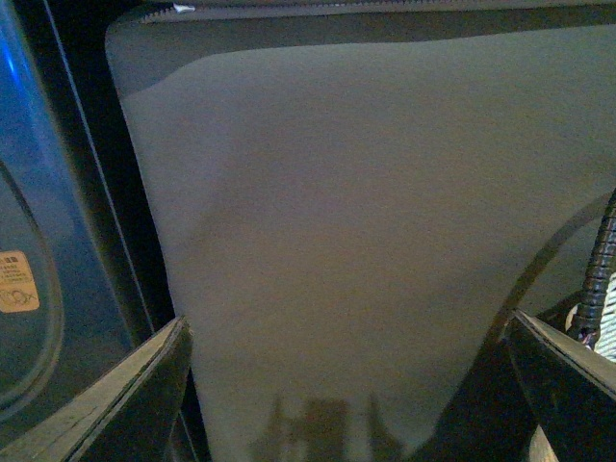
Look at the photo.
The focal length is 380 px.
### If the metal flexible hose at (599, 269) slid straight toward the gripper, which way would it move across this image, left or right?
left

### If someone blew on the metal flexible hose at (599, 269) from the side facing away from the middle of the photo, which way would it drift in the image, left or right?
left

